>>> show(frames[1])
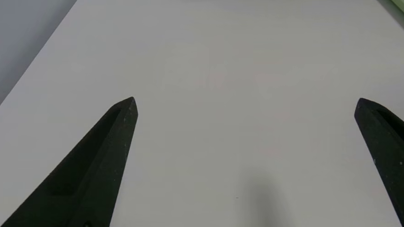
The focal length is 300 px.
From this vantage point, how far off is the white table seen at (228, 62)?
Estimated at 29.7 centimetres.
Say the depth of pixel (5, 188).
Maybe 23.0 centimetres.
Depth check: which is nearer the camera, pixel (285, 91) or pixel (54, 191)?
Looks like pixel (54, 191).
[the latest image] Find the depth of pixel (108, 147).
Pixel (108, 147) sits about 9.2 centimetres away.
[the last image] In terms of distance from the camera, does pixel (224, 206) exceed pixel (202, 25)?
no
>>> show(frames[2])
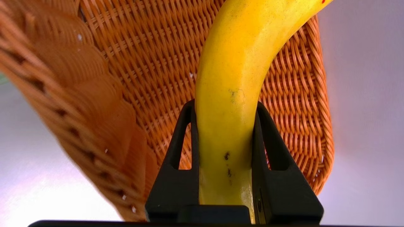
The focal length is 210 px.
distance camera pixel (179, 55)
Roughly 18.7 centimetres from the viewpoint.
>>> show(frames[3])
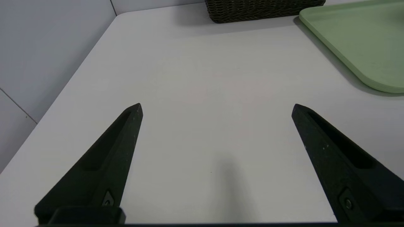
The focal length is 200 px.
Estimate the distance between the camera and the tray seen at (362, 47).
Somewhere near 30.8 centimetres.
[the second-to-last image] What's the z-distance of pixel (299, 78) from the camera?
Somewhere near 20.4 centimetres.
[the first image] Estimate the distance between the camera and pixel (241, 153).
Around 21.5 centimetres.
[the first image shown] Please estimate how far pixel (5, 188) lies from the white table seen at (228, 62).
roughly 21.5 centimetres
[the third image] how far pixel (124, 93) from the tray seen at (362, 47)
I'd say 36.7 centimetres.
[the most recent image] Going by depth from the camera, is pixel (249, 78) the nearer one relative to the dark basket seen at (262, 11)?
yes
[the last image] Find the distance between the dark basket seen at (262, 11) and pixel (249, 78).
It comes to 21.2 centimetres.
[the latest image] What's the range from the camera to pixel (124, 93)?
Pixel (124, 93) sits about 29.6 centimetres away.
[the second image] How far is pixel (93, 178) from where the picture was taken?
About 9.8 centimetres from the camera.
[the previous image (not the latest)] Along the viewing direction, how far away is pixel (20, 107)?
14.8 centimetres or so.
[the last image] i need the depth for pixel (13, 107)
It's 25.9 centimetres away.
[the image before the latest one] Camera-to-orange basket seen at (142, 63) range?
Somewhere near 17.2 centimetres.
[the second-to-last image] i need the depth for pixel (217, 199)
It's about 10.7 centimetres away.
